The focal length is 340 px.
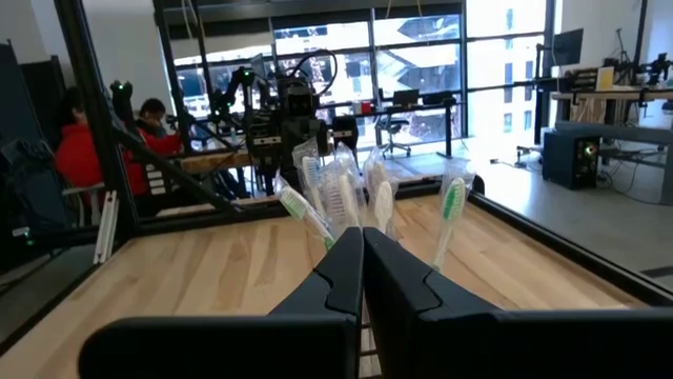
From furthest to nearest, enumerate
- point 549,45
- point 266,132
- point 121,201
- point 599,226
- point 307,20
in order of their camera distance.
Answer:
point 307,20, point 549,45, point 599,226, point 121,201, point 266,132

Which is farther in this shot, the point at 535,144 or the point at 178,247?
the point at 535,144

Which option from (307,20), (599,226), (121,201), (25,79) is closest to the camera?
(121,201)

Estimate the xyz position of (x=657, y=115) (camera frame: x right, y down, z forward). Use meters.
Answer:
(2.786, -0.612, 2.913)

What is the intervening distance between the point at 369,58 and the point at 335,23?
619mm

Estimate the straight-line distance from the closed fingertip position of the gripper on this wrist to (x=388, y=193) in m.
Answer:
0.155

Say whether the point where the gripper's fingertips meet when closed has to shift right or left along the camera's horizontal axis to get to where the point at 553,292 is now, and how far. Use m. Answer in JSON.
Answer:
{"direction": "right", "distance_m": 0.250}

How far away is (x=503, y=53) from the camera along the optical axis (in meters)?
4.682

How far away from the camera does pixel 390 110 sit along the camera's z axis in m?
4.334

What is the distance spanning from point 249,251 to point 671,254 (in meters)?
2.337

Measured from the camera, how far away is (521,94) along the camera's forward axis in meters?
4.774

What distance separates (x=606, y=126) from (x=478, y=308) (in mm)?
3642

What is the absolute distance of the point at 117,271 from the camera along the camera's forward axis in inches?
22.61

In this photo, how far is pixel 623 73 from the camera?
307.9 centimetres

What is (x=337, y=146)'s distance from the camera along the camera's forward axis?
1.968 ft

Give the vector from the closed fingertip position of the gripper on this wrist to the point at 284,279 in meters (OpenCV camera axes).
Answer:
(-0.084, 0.117, 0.389)

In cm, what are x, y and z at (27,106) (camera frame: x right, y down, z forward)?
(-253.9, -65.6, 279.2)

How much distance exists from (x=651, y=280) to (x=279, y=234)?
1.774 ft

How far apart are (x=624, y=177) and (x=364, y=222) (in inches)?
141.42

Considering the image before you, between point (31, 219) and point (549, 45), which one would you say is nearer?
point (31, 219)

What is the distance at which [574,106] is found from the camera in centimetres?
334.8

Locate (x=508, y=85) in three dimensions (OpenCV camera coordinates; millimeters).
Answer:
(2424, -1404, 4736)

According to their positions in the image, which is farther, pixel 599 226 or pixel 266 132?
pixel 599 226

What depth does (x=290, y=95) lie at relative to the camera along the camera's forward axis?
23.08 inches

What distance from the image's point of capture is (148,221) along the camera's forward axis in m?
0.759

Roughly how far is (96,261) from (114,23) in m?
3.599

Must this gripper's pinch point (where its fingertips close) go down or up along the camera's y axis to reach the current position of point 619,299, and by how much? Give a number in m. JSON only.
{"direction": "down", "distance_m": 0.107}
